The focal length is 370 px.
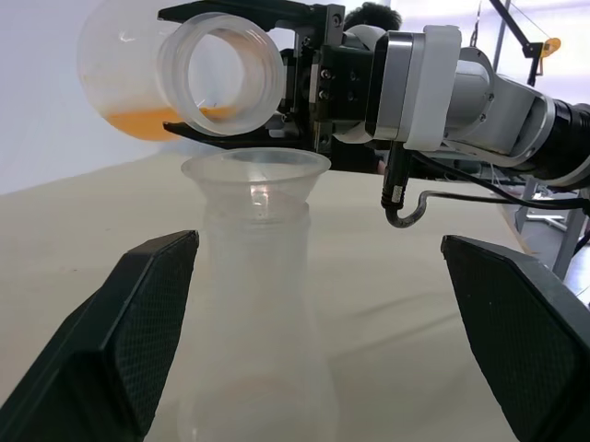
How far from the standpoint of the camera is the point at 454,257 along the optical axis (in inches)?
3.85

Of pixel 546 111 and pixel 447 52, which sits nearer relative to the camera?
pixel 447 52

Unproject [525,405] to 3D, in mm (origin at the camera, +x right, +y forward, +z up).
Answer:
(43, 66, -34)

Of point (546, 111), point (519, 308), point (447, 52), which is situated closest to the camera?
point (519, 308)

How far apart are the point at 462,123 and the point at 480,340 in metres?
0.162

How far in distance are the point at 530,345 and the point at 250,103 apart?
15.8 centimetres

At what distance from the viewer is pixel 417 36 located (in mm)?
173

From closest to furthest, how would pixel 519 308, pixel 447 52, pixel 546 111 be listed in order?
1. pixel 519 308
2. pixel 447 52
3. pixel 546 111

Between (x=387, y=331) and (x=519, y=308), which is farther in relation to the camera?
(x=387, y=331)

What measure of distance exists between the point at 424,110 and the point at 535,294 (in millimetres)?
122

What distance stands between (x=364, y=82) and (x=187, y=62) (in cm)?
8.3

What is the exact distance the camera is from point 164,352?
2.96 inches

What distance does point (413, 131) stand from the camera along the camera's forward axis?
172 mm

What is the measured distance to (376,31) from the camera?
173 mm

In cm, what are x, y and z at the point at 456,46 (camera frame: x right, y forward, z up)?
(7.0, 15.6, 7.7)

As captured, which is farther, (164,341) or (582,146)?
(582,146)

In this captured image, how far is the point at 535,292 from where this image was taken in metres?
0.066

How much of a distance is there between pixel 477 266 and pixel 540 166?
22.0 cm

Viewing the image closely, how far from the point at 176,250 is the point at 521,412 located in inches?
3.07

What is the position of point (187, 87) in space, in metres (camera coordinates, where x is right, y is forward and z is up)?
(-0.050, 0.168, 0.063)

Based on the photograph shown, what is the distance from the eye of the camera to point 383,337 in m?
0.292

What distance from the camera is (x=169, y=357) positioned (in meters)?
0.079

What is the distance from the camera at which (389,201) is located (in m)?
0.221
